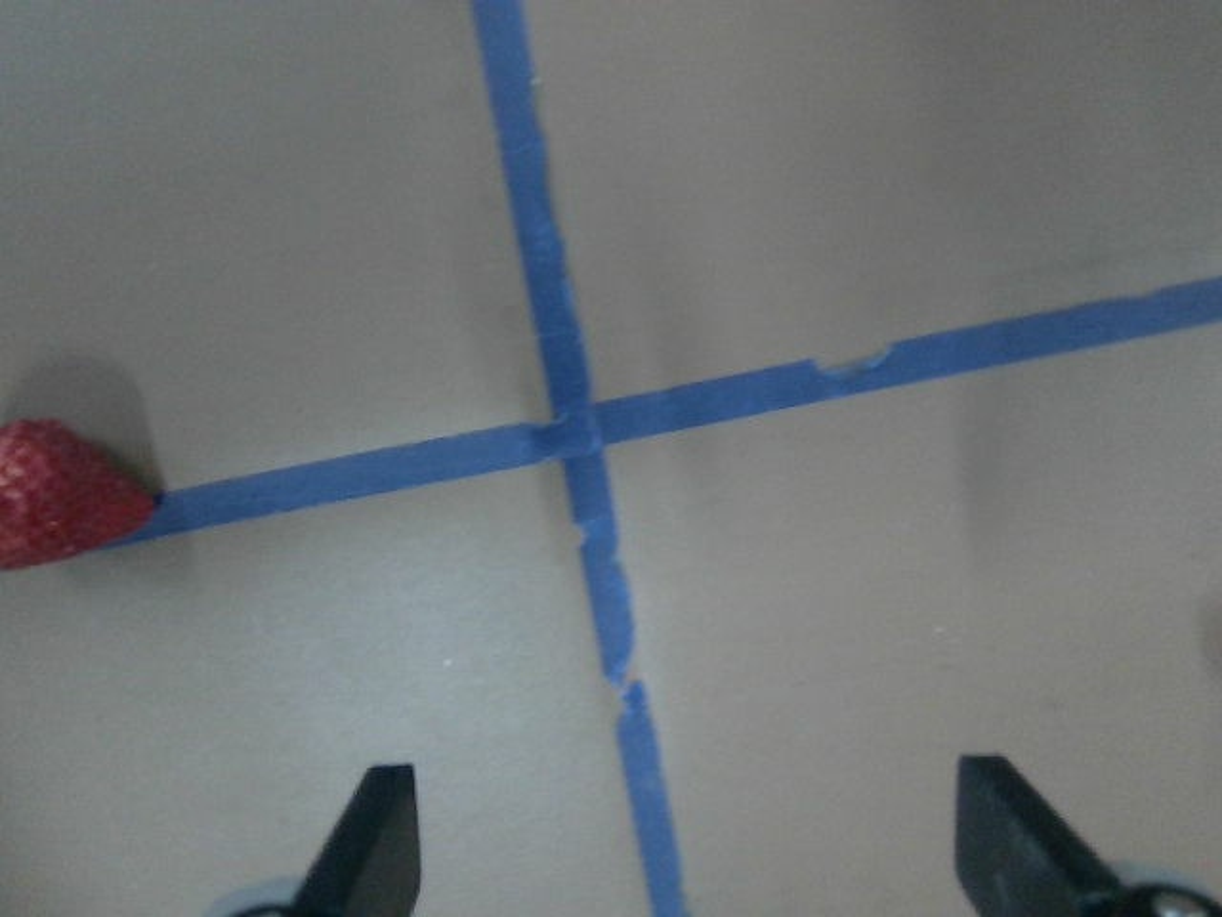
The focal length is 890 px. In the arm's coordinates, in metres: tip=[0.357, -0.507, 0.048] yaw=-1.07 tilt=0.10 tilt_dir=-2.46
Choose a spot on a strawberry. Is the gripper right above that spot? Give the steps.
Strawberry: at (65, 501)
Where the gripper would land: (661, 656)
Error right in the picture ~ -0.121 m
Error up in the picture ~ 0.048 m
Picture right, in the arm's axes = (cos(yaw), sin(yaw)) = (cos(-1.07), sin(-1.07)) = (0.480, -0.877)
Picture up, in the arm's axes = (-sin(yaw), cos(yaw)) = (0.877, 0.480)
Move = error right * picture right + error up * picture up = -0.121 * (0.480, -0.877) + 0.048 * (0.877, 0.480) = (-0.016, 0.129) m
Target = tip + move = (0.357, -0.507) + (-0.016, 0.129) = (0.341, -0.378) m
Length of the move = sqrt((-0.016)**2 + 0.129**2) = 0.130 m
Lined up (within 0.02 m)? 0.130 >= 0.02, so no
